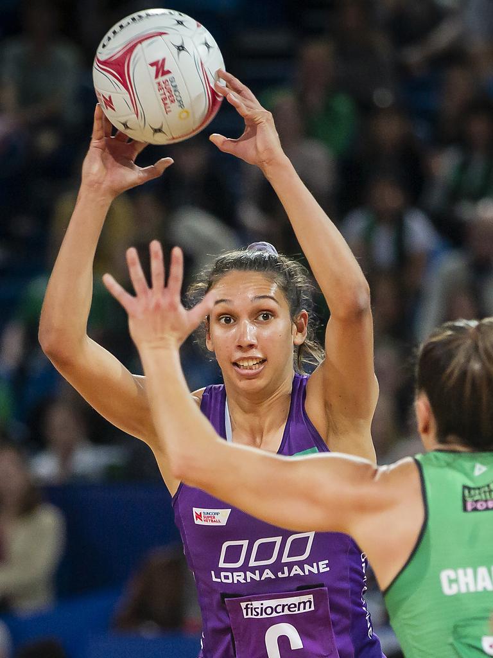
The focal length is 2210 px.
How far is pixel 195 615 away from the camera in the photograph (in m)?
11.7

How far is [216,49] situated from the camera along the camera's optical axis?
7.06m

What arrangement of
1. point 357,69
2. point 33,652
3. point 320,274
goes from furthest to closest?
point 357,69 > point 33,652 > point 320,274

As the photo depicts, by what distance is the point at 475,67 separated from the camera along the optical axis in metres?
17.9

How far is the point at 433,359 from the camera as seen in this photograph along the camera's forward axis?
4707 millimetres

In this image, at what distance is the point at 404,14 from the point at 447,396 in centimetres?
1527

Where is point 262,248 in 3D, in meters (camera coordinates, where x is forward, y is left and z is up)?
(7.00, -0.05, 0.25)

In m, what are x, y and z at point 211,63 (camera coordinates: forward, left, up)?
(6.91, 0.11, 0.83)

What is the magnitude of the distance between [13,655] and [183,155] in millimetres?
5629

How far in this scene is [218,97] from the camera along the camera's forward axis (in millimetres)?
6918

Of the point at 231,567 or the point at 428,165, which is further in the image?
the point at 428,165

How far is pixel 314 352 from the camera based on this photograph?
7.24 m

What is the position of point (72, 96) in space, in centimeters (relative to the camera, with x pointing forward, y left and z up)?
(1889, 149, 199)

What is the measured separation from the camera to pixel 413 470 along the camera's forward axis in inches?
183

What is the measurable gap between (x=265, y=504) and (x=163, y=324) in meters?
0.45

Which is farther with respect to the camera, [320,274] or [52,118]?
[52,118]

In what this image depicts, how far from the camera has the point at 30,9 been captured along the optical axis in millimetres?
18797

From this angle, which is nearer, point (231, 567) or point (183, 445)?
point (183, 445)

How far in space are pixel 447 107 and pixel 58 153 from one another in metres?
3.42

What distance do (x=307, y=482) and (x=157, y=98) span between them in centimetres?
230

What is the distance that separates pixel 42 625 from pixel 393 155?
18.0ft

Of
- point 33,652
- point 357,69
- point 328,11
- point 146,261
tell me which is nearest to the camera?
point 33,652

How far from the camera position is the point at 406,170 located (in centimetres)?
1605
